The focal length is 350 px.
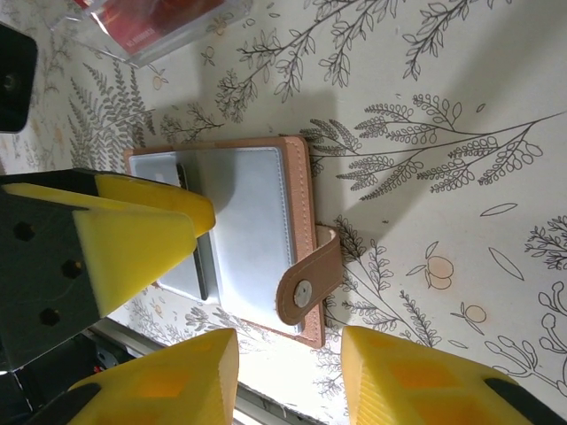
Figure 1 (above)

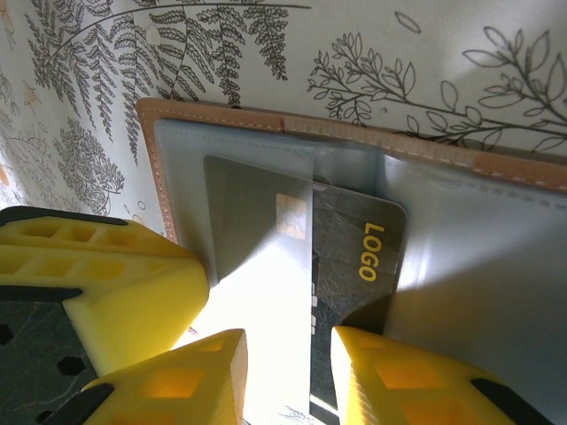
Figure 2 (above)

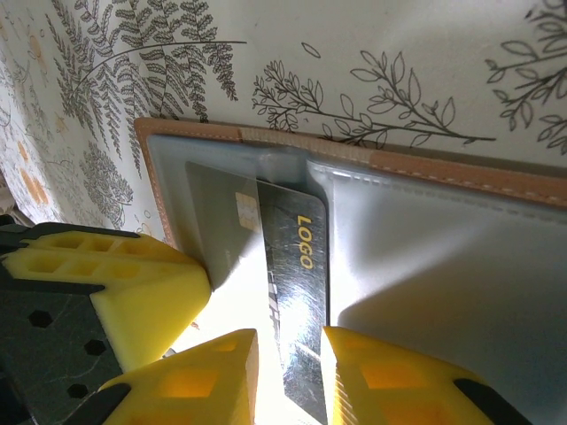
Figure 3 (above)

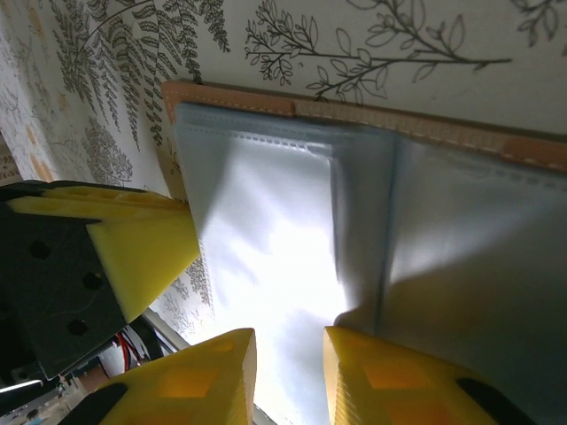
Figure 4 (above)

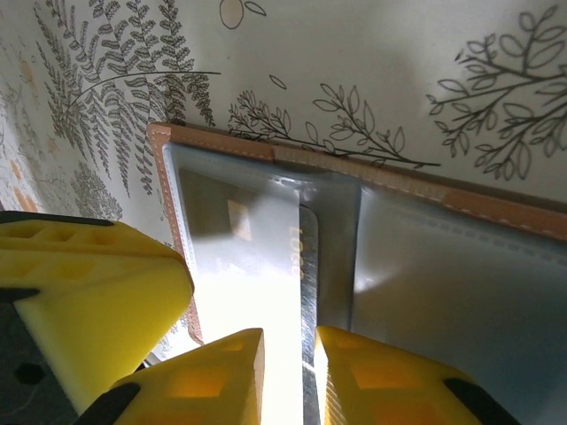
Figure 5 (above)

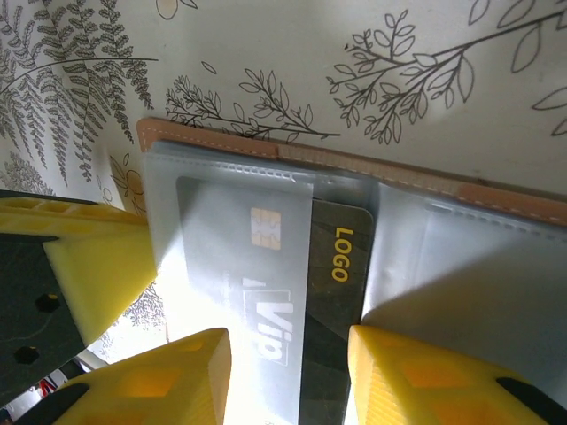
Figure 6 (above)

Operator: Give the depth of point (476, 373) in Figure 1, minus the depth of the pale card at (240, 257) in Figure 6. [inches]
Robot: -1.6 inches
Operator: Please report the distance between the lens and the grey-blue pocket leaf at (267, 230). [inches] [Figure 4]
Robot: 4.0 inches
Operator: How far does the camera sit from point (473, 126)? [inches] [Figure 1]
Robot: 4.3 inches
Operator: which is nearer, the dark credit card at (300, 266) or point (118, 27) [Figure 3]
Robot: the dark credit card at (300, 266)
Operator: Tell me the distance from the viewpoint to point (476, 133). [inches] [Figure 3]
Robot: 2.4 inches
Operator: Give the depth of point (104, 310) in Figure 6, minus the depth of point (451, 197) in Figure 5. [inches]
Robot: 1.7 inches
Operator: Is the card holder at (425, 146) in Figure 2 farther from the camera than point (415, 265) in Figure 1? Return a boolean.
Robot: false
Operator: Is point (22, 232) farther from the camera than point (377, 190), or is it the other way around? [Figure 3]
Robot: point (22, 232)
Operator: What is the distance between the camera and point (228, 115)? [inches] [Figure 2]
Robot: 3.8 inches
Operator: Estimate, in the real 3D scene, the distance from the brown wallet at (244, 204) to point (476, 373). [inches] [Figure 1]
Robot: 5.0 inches
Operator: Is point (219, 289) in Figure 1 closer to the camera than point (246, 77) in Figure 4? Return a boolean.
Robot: false
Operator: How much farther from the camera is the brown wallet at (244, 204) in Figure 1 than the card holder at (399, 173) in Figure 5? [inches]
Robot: 4.0 inches
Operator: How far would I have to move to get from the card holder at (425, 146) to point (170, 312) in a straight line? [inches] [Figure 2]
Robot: 3.2 inches
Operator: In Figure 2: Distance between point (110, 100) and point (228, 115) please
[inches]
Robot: 2.7 inches
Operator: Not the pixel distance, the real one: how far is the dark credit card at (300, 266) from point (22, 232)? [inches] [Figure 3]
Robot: 4.3 inches
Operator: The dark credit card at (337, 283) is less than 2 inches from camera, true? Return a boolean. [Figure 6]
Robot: false
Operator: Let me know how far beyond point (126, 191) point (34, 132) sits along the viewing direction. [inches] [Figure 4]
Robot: 6.2 inches
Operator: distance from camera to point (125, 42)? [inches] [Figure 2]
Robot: 4.5 inches
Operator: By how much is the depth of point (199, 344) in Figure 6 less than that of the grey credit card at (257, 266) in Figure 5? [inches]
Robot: 1.2 inches
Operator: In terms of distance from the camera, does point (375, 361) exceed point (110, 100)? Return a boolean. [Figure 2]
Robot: false
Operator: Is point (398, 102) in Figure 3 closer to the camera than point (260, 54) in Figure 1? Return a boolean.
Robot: true
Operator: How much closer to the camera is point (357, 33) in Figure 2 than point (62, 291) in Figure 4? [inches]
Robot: 1.6 inches
